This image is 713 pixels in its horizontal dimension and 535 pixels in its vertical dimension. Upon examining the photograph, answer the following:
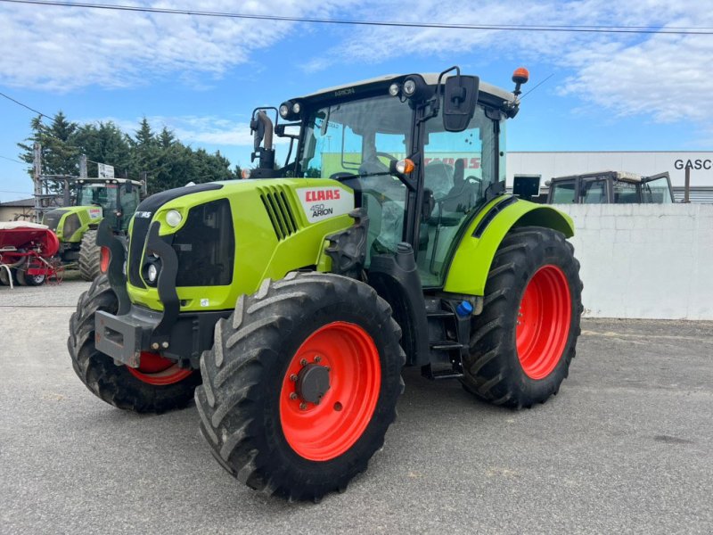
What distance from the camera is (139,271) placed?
3.25m

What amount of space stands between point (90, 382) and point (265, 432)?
178 cm

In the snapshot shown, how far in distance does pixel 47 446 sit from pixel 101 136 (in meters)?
39.8

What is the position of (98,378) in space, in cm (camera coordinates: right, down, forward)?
(-175, 75, 378)

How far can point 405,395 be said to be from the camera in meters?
4.61

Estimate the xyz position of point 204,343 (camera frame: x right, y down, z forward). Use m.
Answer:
(-0.85, 0.43, 3.14)

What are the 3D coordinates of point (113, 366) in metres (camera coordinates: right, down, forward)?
(-1.66, 0.68, 3.82)

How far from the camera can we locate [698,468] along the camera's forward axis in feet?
10.8

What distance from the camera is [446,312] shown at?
397 centimetres

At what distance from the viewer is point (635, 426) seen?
3.97m

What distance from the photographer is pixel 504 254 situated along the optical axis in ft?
13.8

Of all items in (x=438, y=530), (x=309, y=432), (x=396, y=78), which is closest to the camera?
(x=438, y=530)

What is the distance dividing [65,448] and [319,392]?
1776mm

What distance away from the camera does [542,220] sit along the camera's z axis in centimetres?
501

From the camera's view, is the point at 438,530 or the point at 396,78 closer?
the point at 438,530

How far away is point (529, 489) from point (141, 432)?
98.7 inches

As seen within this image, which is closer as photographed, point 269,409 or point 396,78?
point 269,409

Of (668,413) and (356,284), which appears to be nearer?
(356,284)

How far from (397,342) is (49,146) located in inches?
1553

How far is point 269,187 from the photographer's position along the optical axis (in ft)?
11.0

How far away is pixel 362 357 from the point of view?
324cm

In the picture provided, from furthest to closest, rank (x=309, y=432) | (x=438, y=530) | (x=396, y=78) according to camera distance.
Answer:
(x=396, y=78) → (x=309, y=432) → (x=438, y=530)

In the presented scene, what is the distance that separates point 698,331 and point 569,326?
12.2 ft
